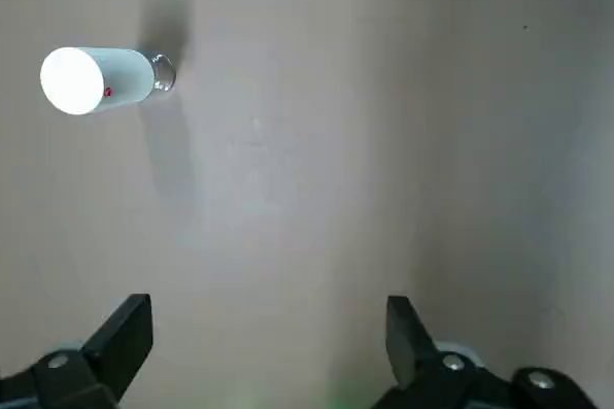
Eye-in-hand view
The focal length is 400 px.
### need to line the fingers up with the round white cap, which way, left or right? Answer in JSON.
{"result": "left"}

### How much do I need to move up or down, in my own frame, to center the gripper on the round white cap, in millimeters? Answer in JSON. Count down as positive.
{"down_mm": -110}

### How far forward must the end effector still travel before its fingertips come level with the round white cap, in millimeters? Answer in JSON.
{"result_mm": 206}

